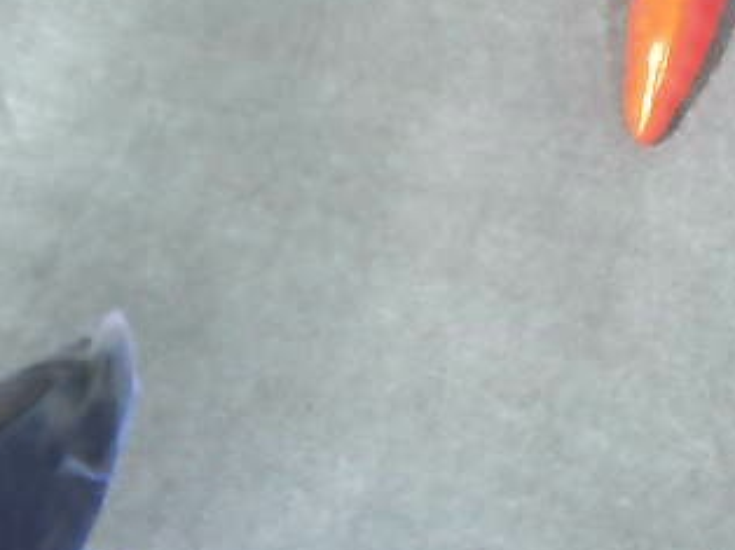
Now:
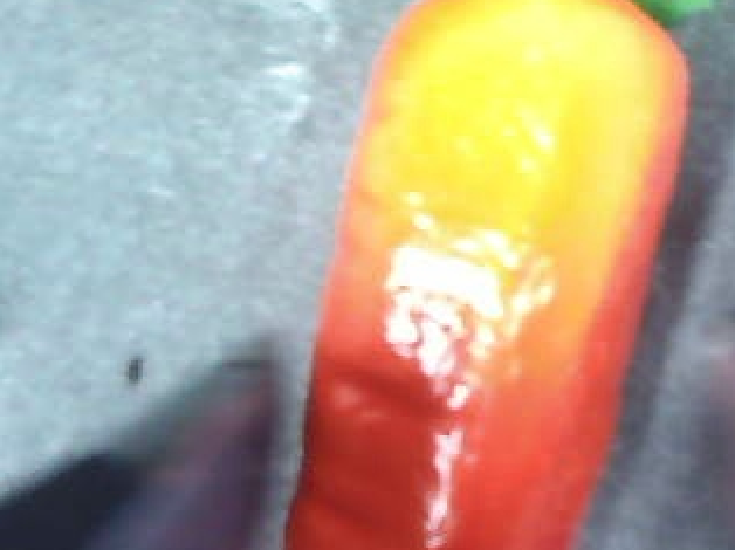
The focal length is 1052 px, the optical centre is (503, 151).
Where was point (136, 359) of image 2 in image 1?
out of view
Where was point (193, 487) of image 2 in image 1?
on the gripper
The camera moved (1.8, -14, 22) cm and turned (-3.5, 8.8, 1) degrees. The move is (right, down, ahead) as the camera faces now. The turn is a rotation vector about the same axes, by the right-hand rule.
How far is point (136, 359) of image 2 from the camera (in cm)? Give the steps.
Match in image 1: out of view, so can't triangulate
Depth: about 15.1 cm
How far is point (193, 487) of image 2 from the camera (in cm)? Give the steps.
Match in image 1: it moves with the camera, so can't triangulate
Depth: about 9.8 cm
